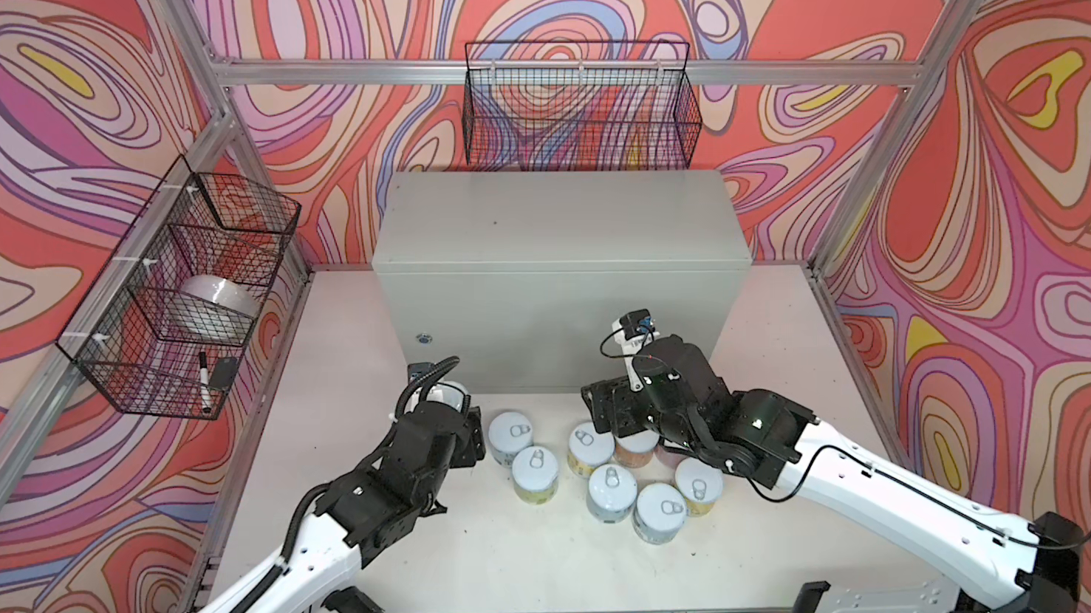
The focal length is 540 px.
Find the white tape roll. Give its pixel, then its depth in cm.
(214, 305), 71.3 cm
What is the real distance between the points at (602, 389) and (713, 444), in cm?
16.8
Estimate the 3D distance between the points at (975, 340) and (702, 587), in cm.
56.6
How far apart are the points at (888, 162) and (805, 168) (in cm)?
14.4
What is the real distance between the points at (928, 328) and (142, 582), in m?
1.29
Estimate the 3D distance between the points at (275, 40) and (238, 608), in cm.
84.5
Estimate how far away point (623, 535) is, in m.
0.86
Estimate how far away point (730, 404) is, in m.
0.56
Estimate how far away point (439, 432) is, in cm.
57.8
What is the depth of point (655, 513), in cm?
82.4
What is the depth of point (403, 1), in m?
0.86
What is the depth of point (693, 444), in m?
0.56
